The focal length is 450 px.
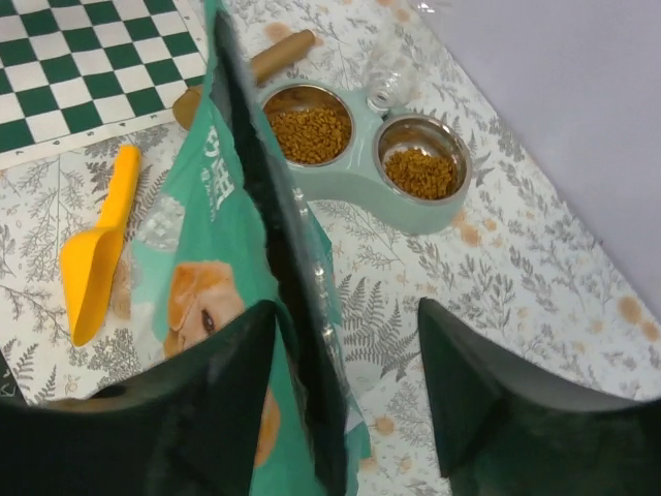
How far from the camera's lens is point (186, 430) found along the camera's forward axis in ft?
0.237

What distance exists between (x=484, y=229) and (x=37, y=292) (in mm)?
536

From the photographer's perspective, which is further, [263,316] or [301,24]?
[301,24]

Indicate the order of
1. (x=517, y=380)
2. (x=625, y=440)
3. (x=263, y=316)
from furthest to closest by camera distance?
1. (x=263, y=316)
2. (x=517, y=380)
3. (x=625, y=440)

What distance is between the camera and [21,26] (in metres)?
0.565

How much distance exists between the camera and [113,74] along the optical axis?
56.8cm

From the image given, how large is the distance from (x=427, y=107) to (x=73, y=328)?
0.534m

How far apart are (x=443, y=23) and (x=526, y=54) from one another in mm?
157

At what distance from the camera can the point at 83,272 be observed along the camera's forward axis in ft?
1.387

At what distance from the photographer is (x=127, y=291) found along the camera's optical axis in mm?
480

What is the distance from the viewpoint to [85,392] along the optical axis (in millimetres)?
440

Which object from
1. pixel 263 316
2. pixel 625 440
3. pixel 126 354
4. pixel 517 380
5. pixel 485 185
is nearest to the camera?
pixel 625 440

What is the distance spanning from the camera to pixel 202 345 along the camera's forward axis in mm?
104

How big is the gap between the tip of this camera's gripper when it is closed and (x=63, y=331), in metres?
0.415

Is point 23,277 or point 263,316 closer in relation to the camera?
point 263,316

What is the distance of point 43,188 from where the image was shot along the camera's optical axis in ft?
1.644

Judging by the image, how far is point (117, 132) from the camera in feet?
1.778

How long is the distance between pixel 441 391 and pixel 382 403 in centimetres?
40.6

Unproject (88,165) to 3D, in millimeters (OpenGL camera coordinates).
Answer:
(-277, 94, -521)

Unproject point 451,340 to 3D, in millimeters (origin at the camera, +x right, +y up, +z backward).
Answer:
(29, -22, -103)

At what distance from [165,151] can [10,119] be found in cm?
17.0

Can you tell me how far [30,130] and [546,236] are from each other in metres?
0.671

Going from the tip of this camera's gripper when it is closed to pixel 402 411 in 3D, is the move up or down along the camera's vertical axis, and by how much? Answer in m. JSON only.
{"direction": "down", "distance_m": 0.164}

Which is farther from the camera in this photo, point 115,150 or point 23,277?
point 115,150

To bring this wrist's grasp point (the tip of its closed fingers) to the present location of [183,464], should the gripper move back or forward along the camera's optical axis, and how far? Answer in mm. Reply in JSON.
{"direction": "back", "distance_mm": 78}

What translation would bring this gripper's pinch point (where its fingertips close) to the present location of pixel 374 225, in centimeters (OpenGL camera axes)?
(5.2, 4.8, -42.4)

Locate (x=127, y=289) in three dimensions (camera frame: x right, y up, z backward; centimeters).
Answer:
(-21.5, -4.5, -48.1)
